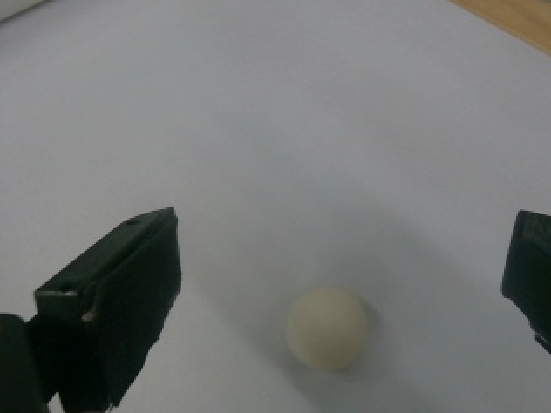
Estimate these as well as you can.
Query: The white tabletop at (300, 129) is how far from the camera? Don't use digits.
Result: Two hundred sixty-three millimetres
Query: What depth would a depth sensor at the camera report for pixel (25, 218)? Don't use digits.
Result: Two hundred thirty-six millimetres
Query: Quick one: depth of pixel (529, 283)? Don't use digits.
Result: Seventy-seven millimetres
Query: What's the camera depth reading for pixel (299, 23)? Don't use digits.
Result: Three hundred twelve millimetres
Query: Can you tell how far pixel (349, 107) is from the camera? Don't use digits.
Result: Two hundred seventy-two millimetres
